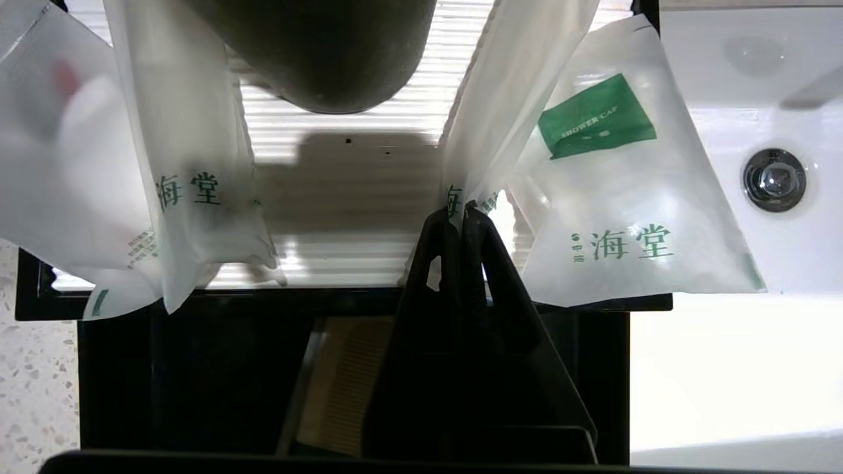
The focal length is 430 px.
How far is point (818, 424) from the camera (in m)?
0.348
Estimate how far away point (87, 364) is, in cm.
15.2
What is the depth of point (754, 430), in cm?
34.3
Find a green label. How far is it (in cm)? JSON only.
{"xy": [598, 120], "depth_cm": 13.6}
